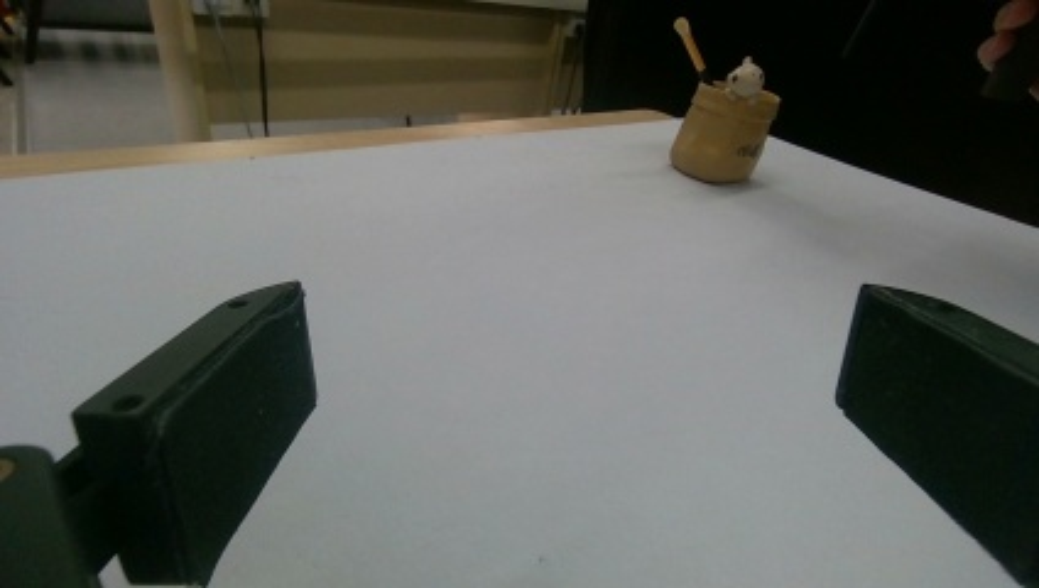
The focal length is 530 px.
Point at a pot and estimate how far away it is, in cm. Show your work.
Location: (721, 133)
Edge pixels: (691, 100), (777, 103)
Apparent size = sqrt((777 - 691)^2 + (103 - 100)^2) = 86 px
True size ≈ 7.3 cm
Distance = focal length * true size / apparent size = 530 * 7.3 / 86 = 45.0 cm
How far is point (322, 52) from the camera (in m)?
1.463
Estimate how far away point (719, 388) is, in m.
0.241
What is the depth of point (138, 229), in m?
0.280
